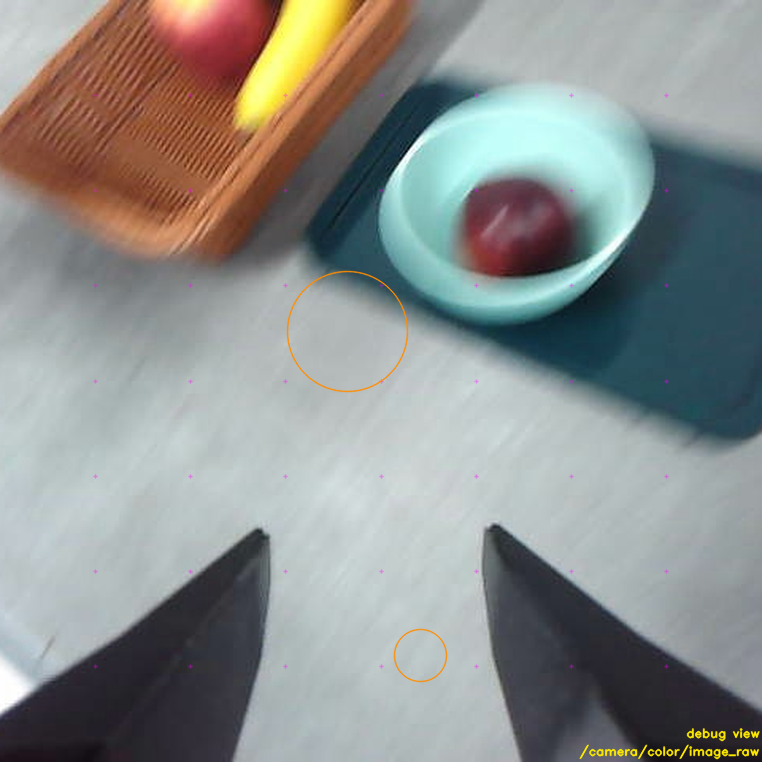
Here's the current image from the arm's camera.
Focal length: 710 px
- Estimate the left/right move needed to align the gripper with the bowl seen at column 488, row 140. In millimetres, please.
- The off-center distance of the bowl seen at column 488, row 140 from the gripper centerline is 62 millimetres to the right.
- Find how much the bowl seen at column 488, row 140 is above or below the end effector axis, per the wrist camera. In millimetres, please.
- In the eye-in-hand camera, the up/down gap between the gripper's aim and the bowl seen at column 488, row 140 is 52 millimetres up.
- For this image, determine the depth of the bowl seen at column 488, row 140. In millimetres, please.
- The depth of the bowl seen at column 488, row 140 is 386 millimetres.
